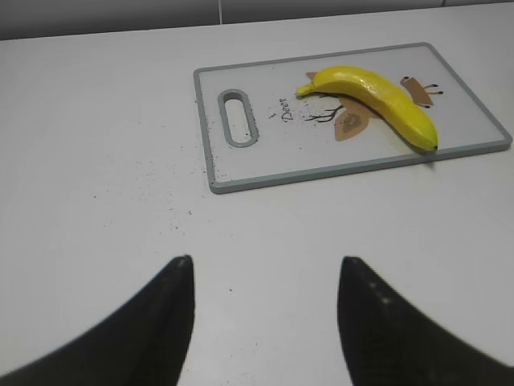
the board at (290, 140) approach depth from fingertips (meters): 0.356
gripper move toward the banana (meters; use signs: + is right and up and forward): 0.116, 0.015, 0.403
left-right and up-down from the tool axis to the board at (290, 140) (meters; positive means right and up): 0.033, -0.047
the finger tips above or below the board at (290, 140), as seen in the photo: below
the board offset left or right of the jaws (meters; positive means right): 0.033
